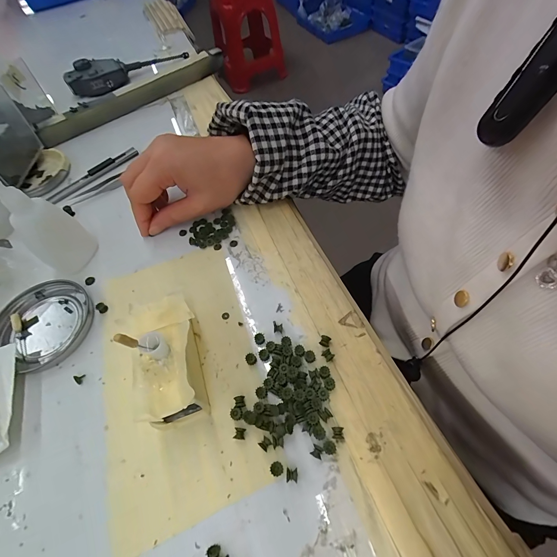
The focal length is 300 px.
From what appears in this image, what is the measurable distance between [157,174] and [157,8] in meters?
0.648

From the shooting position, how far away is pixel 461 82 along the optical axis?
193mm

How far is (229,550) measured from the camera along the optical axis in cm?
16.6

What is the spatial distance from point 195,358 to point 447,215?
20.4 centimetres

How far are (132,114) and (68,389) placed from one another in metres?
0.380

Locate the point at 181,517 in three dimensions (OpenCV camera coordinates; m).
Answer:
(-0.056, 0.138, 0.176)

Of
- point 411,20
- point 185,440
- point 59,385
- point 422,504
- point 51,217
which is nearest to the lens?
point 422,504

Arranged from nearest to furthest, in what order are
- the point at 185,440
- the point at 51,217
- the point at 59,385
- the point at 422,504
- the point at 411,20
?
the point at 422,504 < the point at 185,440 < the point at 59,385 < the point at 51,217 < the point at 411,20

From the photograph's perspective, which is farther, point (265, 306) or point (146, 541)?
point (265, 306)

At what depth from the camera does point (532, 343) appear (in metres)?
0.162

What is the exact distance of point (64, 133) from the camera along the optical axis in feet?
1.312

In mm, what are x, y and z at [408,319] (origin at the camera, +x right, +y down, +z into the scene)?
(124, 39, 290)

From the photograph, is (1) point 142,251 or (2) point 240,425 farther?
(1) point 142,251

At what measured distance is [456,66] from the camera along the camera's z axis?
19.4 centimetres

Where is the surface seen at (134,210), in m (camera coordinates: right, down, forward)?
(-0.127, -0.060, 0.268)

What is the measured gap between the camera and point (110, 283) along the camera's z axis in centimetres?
27.3

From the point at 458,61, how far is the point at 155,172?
0.228 meters

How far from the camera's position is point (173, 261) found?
281 millimetres

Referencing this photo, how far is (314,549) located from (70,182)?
1.376 feet

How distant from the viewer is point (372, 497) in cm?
17.3

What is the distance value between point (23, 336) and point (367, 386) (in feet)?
0.899

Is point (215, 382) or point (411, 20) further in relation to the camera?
point (411, 20)

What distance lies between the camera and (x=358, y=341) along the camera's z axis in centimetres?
22.2
